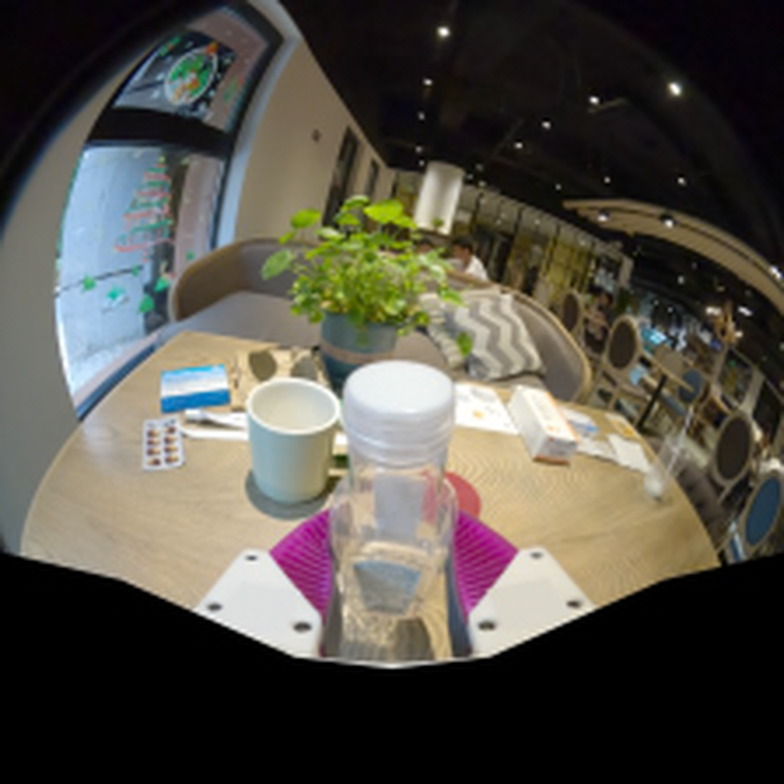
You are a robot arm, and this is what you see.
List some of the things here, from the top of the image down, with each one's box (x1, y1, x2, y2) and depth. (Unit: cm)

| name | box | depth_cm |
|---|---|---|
| green potted plant | [262, 196, 462, 392] | 41.1 |
| gray sofa | [158, 238, 592, 402] | 123.3 |
| patterned cushion | [420, 290, 497, 371] | 134.5 |
| round back chair | [564, 290, 584, 340] | 256.9 |
| patterned cushion | [448, 294, 546, 382] | 124.2 |
| round back chair | [602, 315, 644, 378] | 198.8 |
| sunglasses | [231, 350, 318, 385] | 42.1 |
| blue box | [161, 364, 231, 413] | 35.8 |
| white cup | [248, 378, 340, 504] | 30.4 |
| white box | [508, 385, 581, 466] | 41.4 |
| pill blister pack | [144, 416, 186, 469] | 28.7 |
| red coaster | [444, 472, 480, 518] | 34.6 |

